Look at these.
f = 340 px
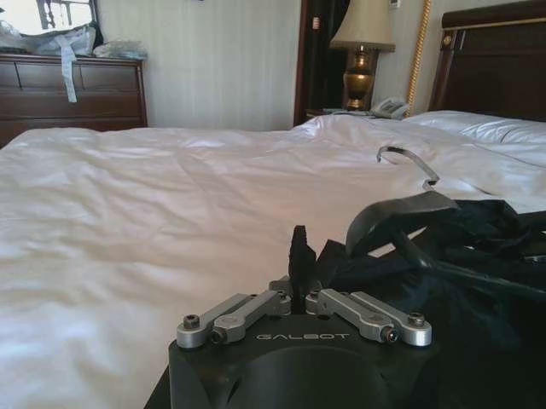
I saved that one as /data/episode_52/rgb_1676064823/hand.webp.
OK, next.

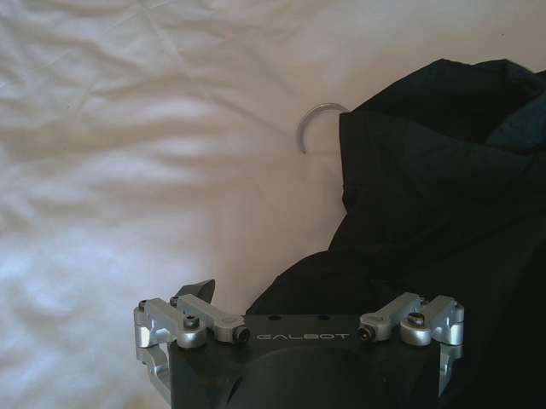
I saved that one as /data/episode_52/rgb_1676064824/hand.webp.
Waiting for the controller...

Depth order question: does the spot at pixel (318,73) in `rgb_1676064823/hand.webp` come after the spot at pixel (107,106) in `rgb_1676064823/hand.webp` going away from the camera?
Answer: yep
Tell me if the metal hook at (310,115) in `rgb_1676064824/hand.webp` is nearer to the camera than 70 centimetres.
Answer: yep
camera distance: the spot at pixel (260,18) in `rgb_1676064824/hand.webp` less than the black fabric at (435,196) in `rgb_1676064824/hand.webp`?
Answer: nope
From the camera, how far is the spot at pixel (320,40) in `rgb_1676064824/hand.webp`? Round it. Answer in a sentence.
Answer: That's 35 centimetres.
